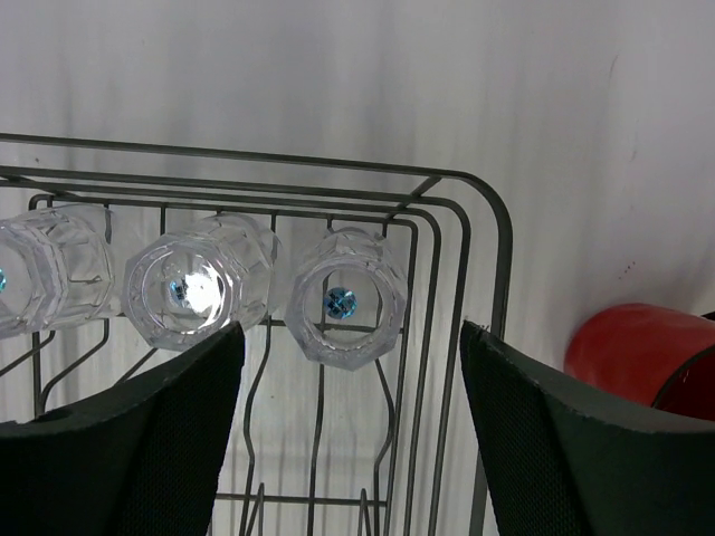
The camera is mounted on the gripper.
Could you work out the distance between the red mug at <642, 352> and point <19, 55>? Tell me briefly.
Close to 36.6 centimetres.
Could you figure out which of point <397, 476> and the red mug at <642, 352> is farther away? Tell me briefly.
Point <397, 476> is the more distant one.
How far apart, point to point, are point <408, 288> and point <329, 182>? Tell me briefly.
7.9 centimetres
